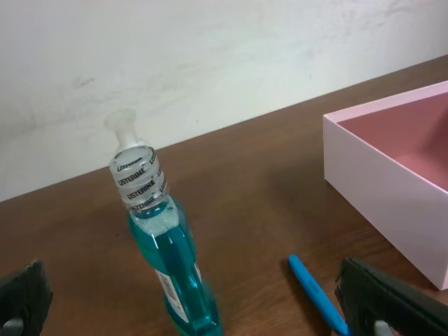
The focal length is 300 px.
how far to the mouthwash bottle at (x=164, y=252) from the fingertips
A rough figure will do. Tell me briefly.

Right now, the mouthwash bottle at (x=164, y=252) is 10 centimeters from the gripper tips.

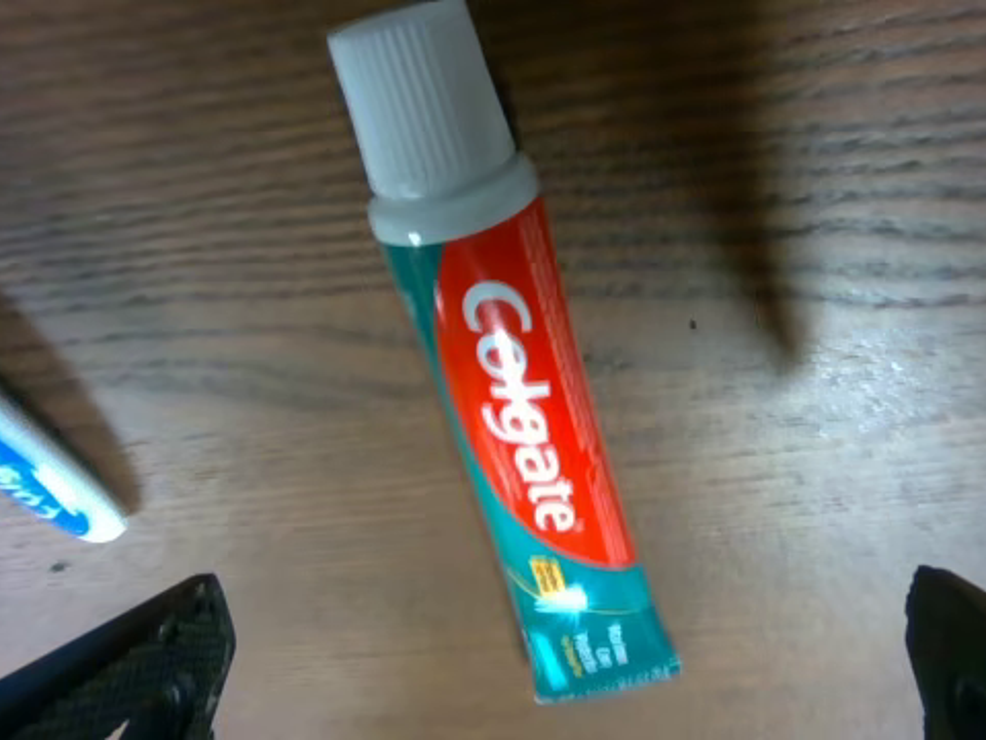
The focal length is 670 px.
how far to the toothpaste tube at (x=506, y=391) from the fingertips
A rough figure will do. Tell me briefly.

Right now, the toothpaste tube at (x=506, y=391) is 3 centimeters from the gripper tips.

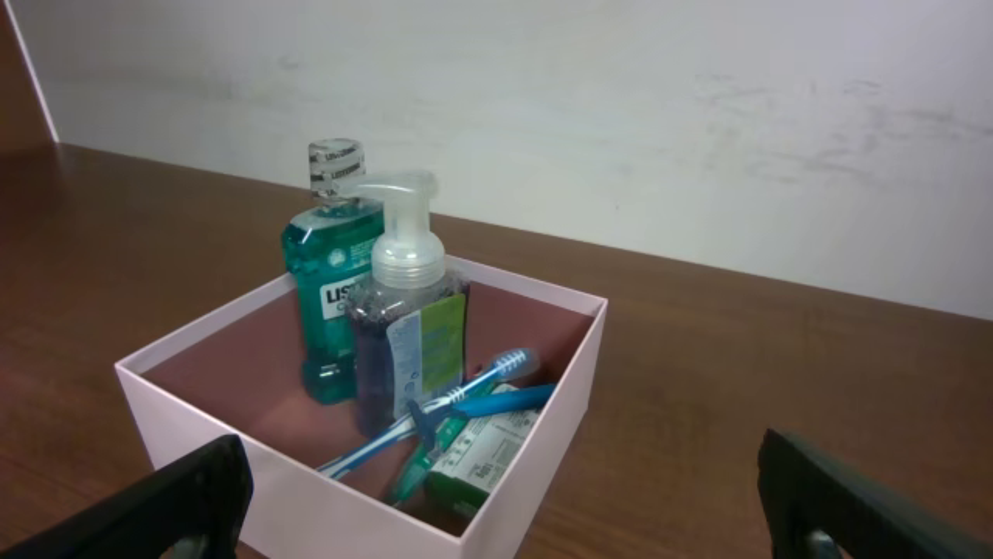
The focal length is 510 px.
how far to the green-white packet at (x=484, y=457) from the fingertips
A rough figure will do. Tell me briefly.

Right now, the green-white packet at (x=484, y=457) is 20 centimeters from the gripper tips.

